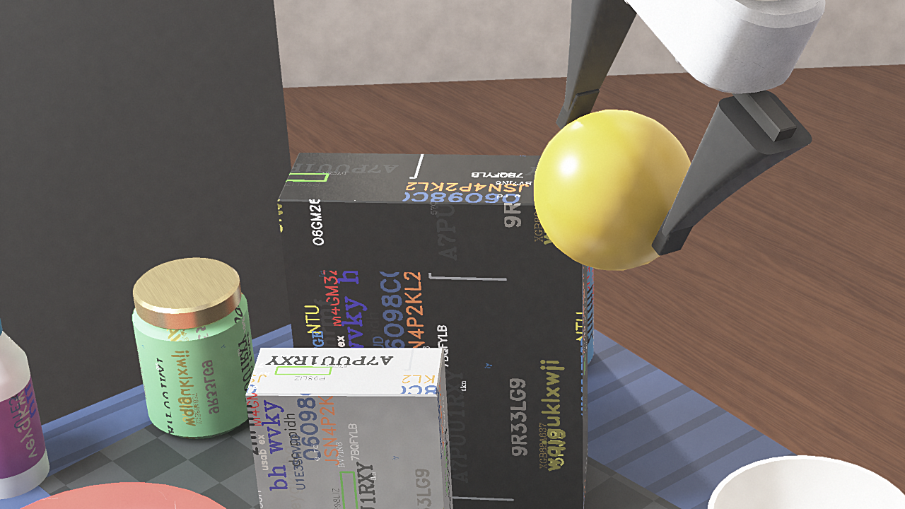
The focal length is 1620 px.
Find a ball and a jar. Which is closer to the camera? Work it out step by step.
Ball: at (609, 187), depth ≈ 63.8 cm
Jar: at (194, 346), depth ≈ 97.9 cm
Comparison: 63.8 < 97.9
Closer to the camera: ball
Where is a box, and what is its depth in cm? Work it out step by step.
Position in the image: (457, 294)
Opposite edges: (292, 330), (587, 330)
Apparent span = 587 - 292 = 295 px
Actual span ≈ 16.3 cm
Distance = focal length * actual span / apparent span = 1620 * 16.3 / 295 = 89.5 cm
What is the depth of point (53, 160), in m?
1.294
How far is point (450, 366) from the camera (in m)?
0.895
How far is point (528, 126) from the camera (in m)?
3.571
